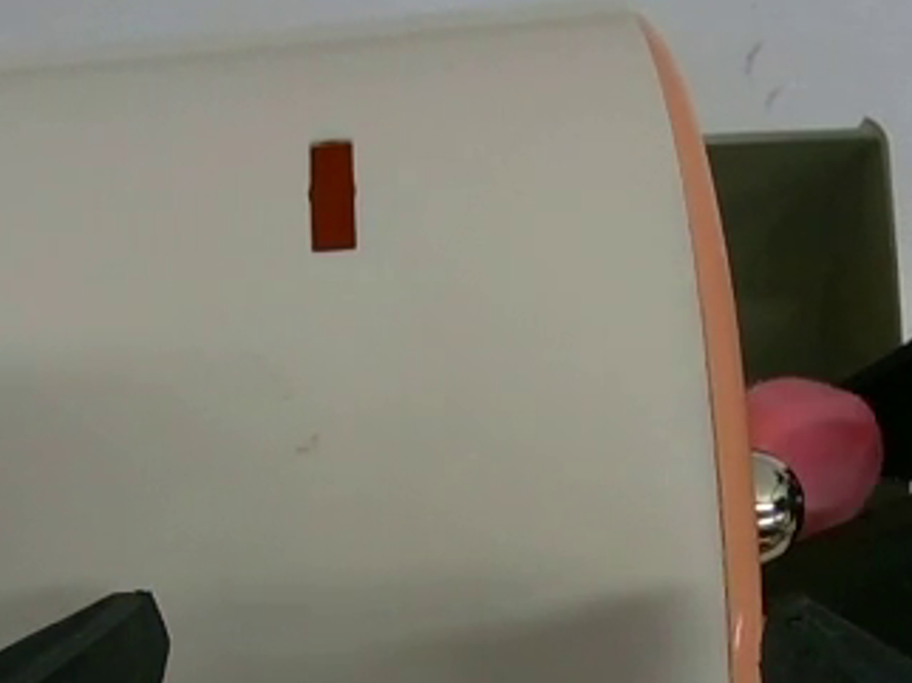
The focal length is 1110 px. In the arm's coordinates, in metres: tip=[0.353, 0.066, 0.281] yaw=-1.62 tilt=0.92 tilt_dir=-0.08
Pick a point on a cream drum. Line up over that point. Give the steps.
Cream drum: pixel (151, 457)
Going straight down, the gripper lands at: (450, 613)
Gap right in the picture ≈ -0.045 m
Gap up in the picture ≈ 0.024 m
Picture right, in the arm's axes = (cos(yaw), sin(yaw)) = (cos(-1.62), sin(-1.62)) = (-0.049, -0.999)
Picture up, in the arm's axes = (-sin(yaw), cos(yaw)) = (0.999, -0.049)
Move = gap right × picture right + gap up × picture up = -0.045 × (-0.049, -0.999) + 0.024 × (0.999, -0.049) = (0.026, 0.044) m
Target = tip + move = (0.353, 0.066) + (0.026, 0.044) = (0.379, 0.110) m
Length of the move = √(0.026² + 0.044²) = 0.051 m
Lined up already (within 0.02 m)? 0.051 ≥ 0.02, so no
